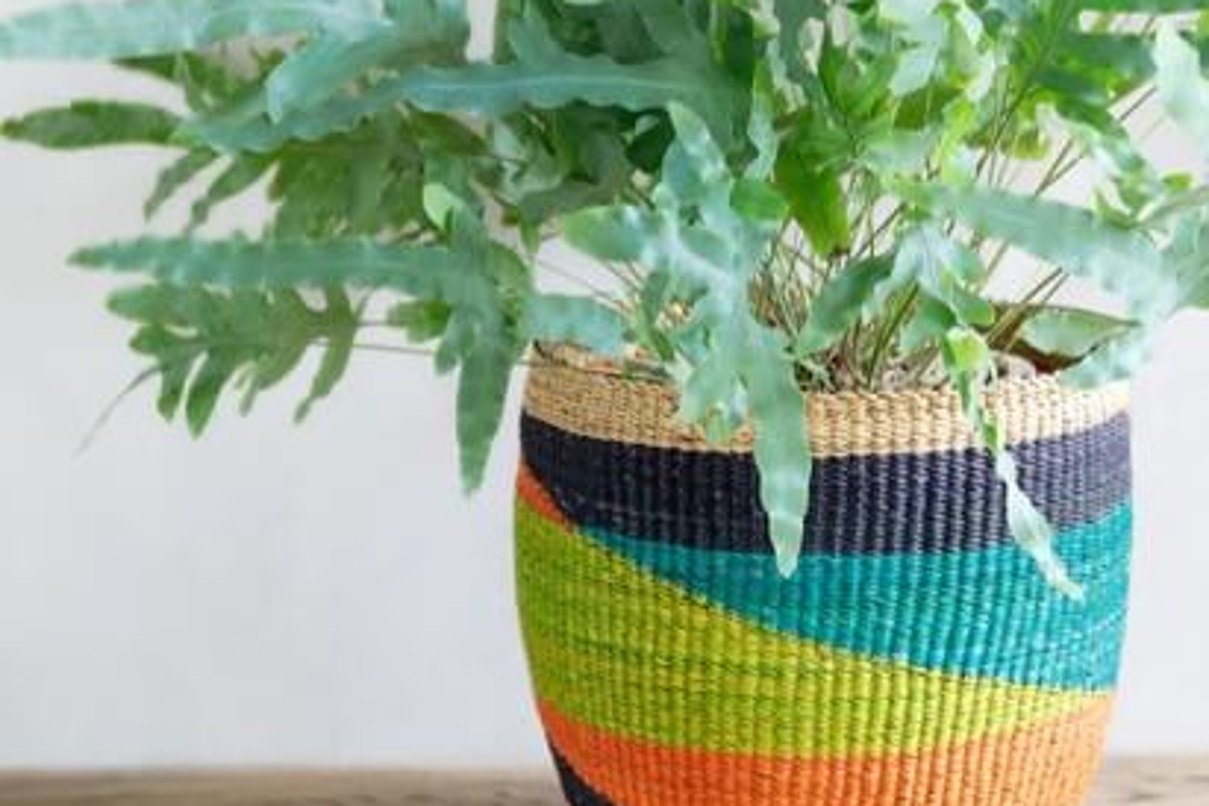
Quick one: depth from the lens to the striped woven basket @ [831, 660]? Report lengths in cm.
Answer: I'd say 150.1 cm.
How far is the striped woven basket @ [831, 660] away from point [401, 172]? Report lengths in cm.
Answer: Roughly 28.5 cm.
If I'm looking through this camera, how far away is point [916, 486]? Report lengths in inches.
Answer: About 59.1 in.
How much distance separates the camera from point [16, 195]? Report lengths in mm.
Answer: Roughly 1776 mm from the viewpoint.
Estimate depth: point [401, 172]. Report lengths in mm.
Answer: It's roughly 1573 mm from the lens.
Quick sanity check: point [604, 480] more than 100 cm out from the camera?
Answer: yep
